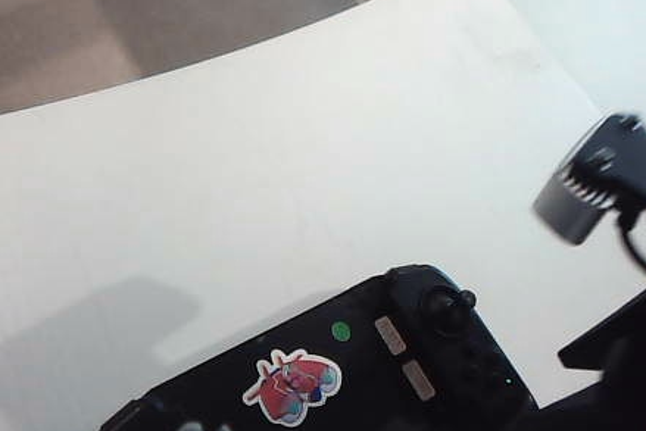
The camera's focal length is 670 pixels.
Question: Tell me how far it is between the remote control at (x=317, y=425) and the red-and-white sticker at (x=295, y=384). No need to be exact.
Answer: They're about 21 mm apart.

Question: So how far away from us is the red-and-white sticker in this picture? No need to be exact.
Answer: 313 mm from the camera.

Question: Quick check: width of the red-and-white sticker? No need to be exact.
Answer: Around 35 mm, I'd say.

Question: Tell me the distance from the viewpoint to the remote control. No need to be exact.
Answer: Depth: 306 mm.

